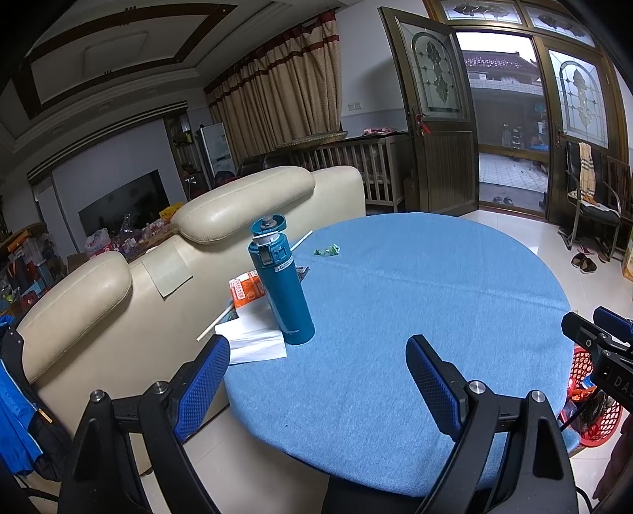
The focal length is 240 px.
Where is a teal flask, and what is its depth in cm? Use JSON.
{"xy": [282, 284], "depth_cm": 38.3}
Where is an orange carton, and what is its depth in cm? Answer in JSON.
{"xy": [245, 291], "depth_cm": 50.7}
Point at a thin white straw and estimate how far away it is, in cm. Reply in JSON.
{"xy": [302, 240], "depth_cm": 84.9}
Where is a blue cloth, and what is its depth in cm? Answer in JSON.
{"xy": [415, 316], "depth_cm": 44.4}
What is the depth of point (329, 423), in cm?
30.1
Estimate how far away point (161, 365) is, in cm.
56.4
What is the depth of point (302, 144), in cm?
235.1
